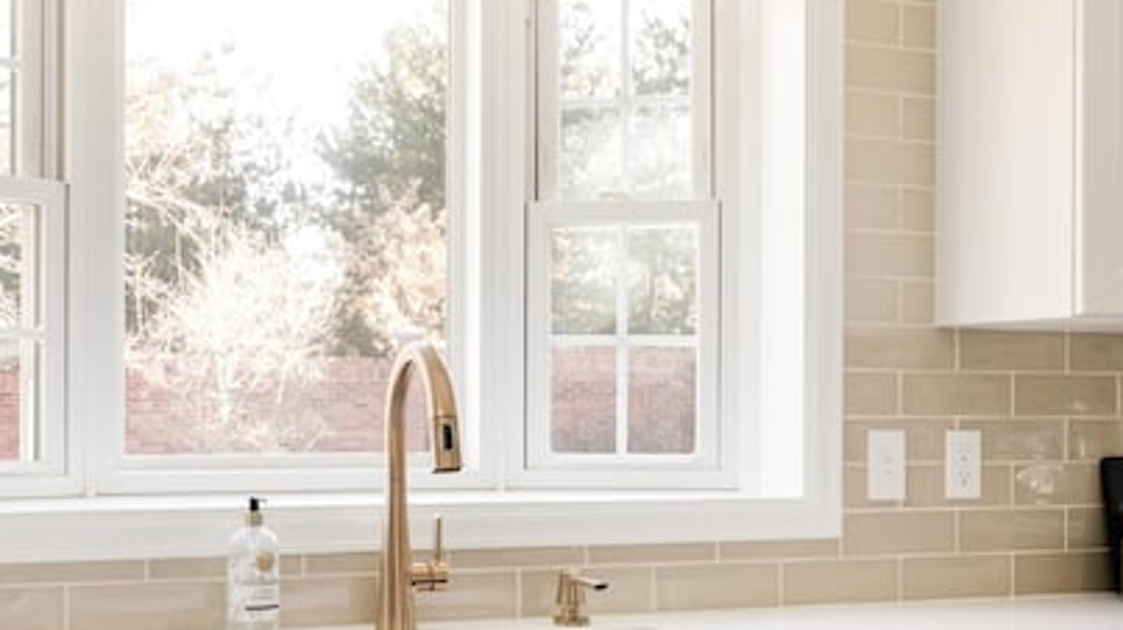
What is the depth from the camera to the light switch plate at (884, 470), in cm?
272.7
